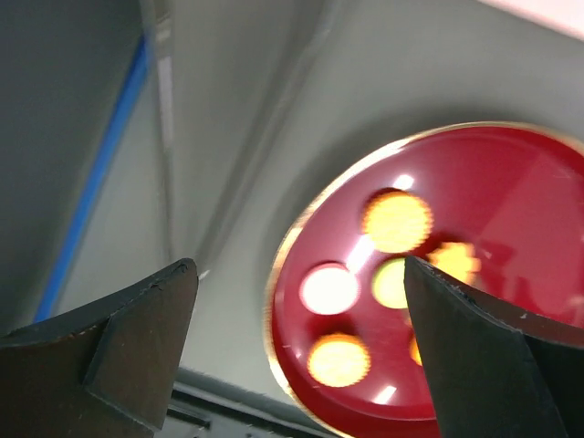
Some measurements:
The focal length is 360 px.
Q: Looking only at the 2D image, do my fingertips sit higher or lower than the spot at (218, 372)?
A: higher
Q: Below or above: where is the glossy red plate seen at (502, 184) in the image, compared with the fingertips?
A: above
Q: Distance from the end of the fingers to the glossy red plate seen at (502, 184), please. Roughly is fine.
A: 202mm
